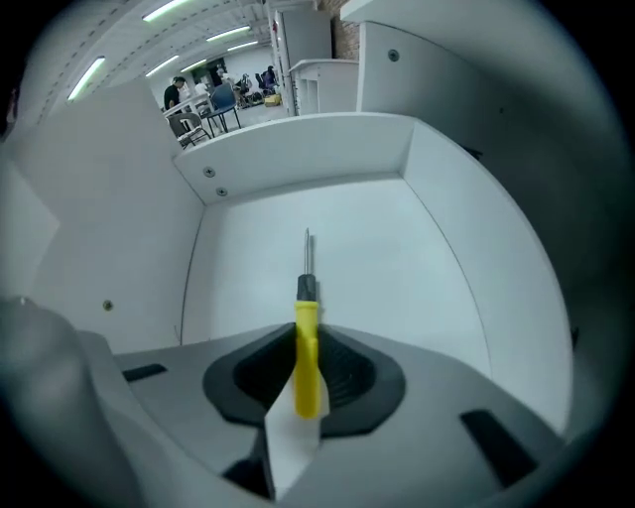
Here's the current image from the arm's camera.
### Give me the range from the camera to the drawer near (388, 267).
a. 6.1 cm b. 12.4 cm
b.

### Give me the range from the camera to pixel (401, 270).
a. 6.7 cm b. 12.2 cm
b.

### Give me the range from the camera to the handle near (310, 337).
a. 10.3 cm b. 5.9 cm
a.

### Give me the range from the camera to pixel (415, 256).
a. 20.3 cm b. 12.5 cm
b.

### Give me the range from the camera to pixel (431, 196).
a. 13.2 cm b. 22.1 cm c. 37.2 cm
a.

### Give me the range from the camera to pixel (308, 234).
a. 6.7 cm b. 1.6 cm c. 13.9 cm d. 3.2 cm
c.

